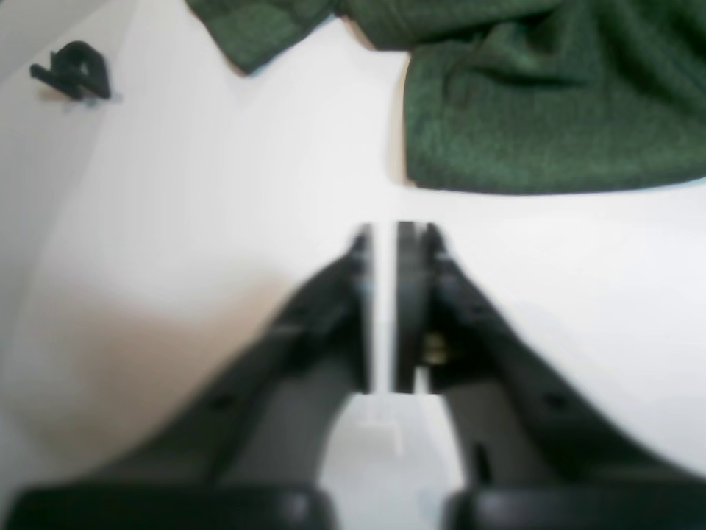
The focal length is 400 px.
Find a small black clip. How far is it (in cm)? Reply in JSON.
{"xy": [75, 71], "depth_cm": 25.1}
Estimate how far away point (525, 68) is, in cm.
18.1
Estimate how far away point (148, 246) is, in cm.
24.0
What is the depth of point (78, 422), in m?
0.237
